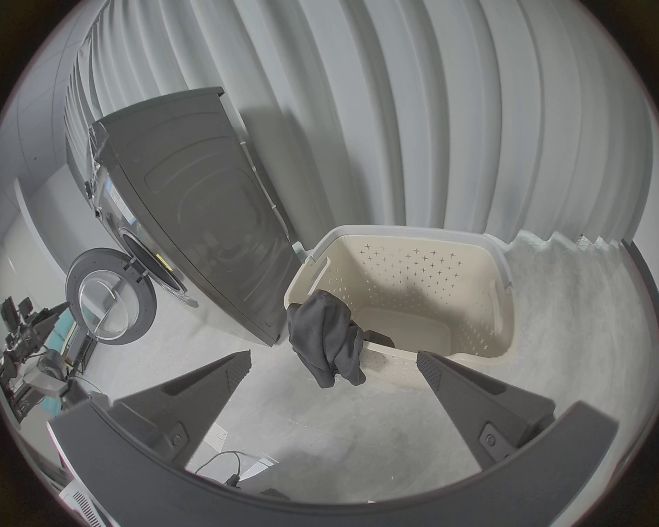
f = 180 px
farther object (point column 268, row 371 | point column 220, row 266): point column 268, row 371
point column 390, row 153 camera range (millimeters): 571
depth reading for point column 245, row 393 (millimeters): 527
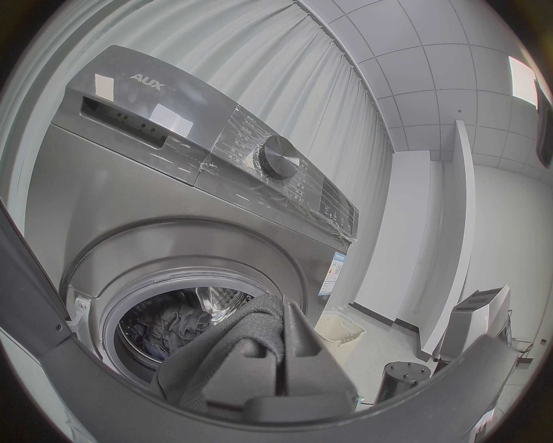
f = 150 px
farther object (point column 314, row 277 | point column 370, row 298): point column 370, row 298
point column 327, row 292 camera range (millimeters): 353
depth reading for point column 148, row 195 (millimeters): 123
